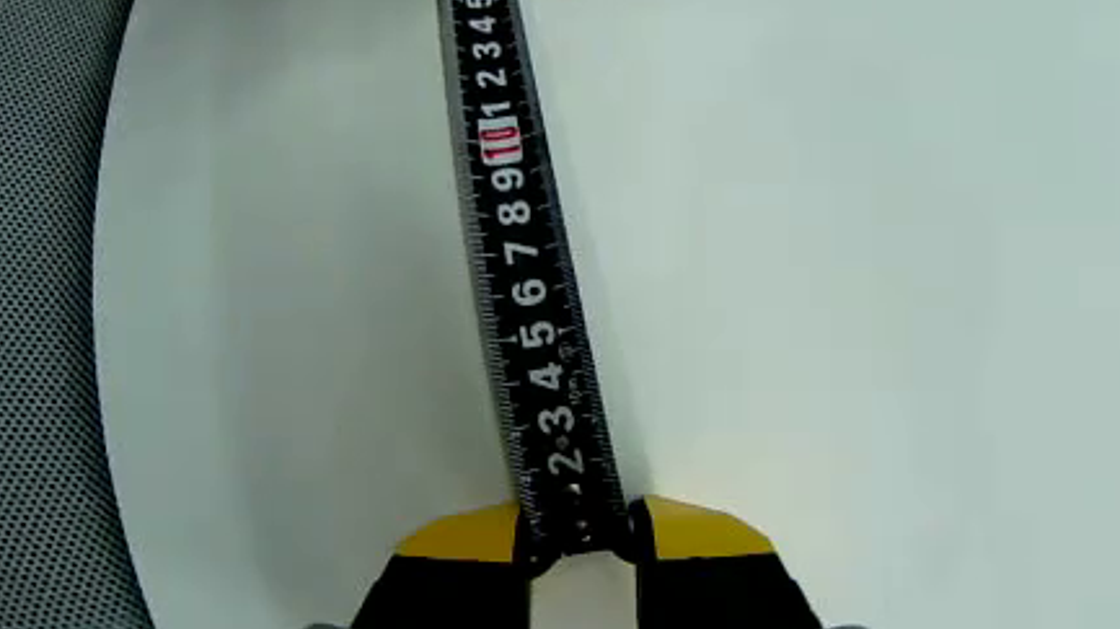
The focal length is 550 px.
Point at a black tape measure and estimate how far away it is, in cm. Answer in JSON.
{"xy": [539, 355], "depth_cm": 11.9}
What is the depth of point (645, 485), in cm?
12.9
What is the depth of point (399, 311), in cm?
14.2
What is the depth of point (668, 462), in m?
0.130
